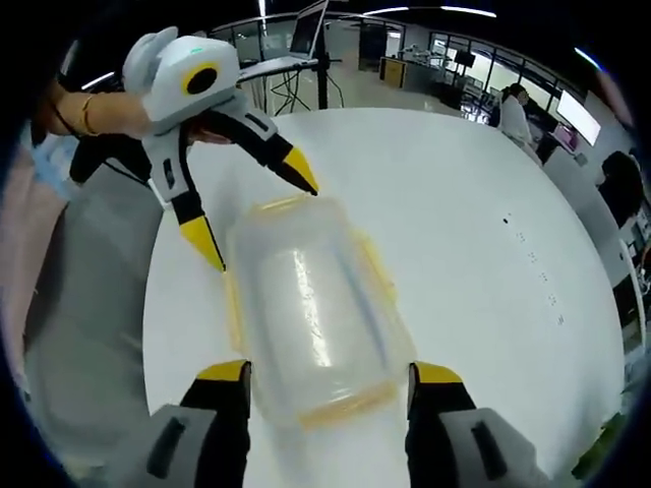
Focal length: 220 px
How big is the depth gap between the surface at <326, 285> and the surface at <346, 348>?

My estimate is 3.4 cm.

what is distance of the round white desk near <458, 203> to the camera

30.1 cm or so.

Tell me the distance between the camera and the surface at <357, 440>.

It's roughly 14.5 cm from the lens.

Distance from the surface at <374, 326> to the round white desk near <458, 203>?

That's roughly 25.5 cm.

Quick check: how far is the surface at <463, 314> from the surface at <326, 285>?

Roughly 16.3 cm in a straight line.

